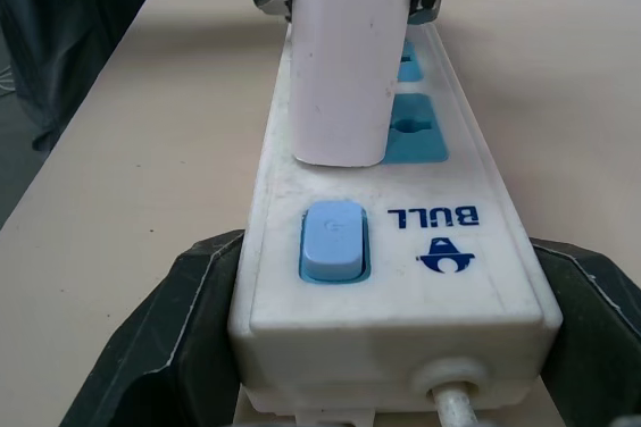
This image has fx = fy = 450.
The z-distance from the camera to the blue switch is 80mm.
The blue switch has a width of 12mm.
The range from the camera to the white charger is 83mm.
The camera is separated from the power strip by 79mm.
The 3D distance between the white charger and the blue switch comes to 35mm.
